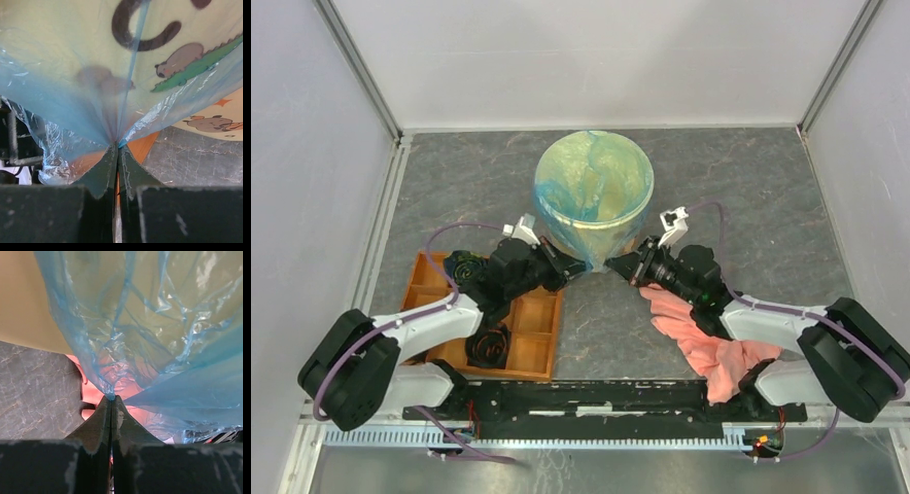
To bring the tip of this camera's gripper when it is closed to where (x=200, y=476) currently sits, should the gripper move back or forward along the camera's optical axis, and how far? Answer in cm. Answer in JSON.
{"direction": "back", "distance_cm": 11.8}

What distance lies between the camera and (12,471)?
31 millimetres

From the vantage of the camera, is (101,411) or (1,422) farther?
(1,422)

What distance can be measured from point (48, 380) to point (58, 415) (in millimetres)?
54

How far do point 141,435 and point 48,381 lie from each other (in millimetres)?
207

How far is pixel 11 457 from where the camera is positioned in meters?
0.032

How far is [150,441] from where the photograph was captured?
0.245 feet

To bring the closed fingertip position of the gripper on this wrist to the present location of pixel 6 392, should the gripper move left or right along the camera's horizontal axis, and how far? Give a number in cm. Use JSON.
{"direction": "left", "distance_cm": 10.6}

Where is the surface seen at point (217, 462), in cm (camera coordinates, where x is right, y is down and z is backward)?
(1.4, 1.3, -3.2)

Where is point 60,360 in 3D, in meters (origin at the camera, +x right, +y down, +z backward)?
(-0.079, -0.016, -0.281)

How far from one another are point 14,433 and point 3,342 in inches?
3.79

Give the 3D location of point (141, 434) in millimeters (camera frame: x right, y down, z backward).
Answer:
(7, 24, -82)

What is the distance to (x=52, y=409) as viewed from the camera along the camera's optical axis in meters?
0.277

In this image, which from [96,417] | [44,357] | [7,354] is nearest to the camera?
[96,417]

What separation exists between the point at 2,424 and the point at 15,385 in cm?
4.0

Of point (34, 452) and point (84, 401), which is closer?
point (34, 452)

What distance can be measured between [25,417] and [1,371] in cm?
6.0

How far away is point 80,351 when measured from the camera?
153mm

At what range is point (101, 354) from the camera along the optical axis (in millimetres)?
156

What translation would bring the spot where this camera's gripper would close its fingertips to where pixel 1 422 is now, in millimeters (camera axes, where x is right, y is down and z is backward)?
(-111, 30, -60)

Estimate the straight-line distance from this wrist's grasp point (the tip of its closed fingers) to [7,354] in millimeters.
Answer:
124

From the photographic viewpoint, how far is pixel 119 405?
12.0cm

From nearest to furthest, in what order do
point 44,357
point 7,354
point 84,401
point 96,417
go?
point 96,417 < point 7,354 < point 44,357 < point 84,401

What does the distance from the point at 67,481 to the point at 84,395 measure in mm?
306

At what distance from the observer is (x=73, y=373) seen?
0.310m

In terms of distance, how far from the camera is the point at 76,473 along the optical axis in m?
0.033
